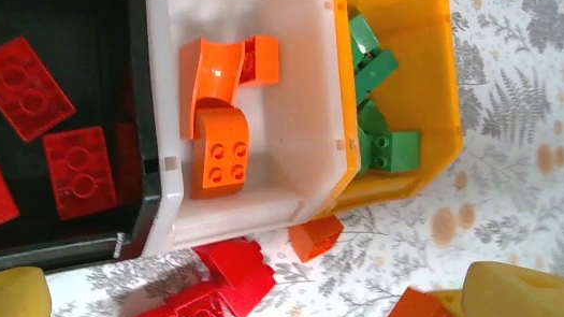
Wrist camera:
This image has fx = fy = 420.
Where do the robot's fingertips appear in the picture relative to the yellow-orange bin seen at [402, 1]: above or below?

below

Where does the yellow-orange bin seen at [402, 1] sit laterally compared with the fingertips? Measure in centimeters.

right: 12.3 centimeters

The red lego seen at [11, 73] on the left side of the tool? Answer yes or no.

yes

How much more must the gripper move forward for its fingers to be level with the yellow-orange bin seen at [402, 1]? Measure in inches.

11.0 inches

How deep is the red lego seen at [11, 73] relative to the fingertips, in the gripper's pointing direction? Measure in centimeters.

14.5 centimeters

